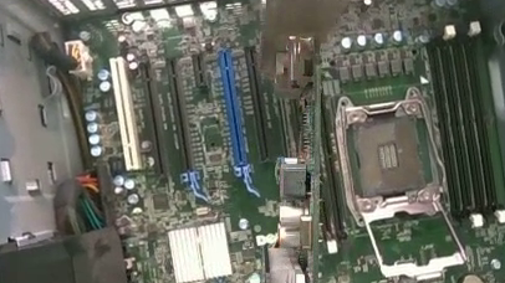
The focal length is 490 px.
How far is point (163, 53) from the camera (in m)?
0.383
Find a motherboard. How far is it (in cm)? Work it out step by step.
Pixel: (193, 135)
Edge pixels: (101, 188), (493, 114)
Apparent size = sqrt((493 - 101)^2 + (188 - 114)^2) = 399 px
Real size ≈ 31.2 cm
Distance = focal length * real size / apparent size = 490 * 31.2 / 399 = 38.3 cm
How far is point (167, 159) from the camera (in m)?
0.383
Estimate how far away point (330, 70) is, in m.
0.387
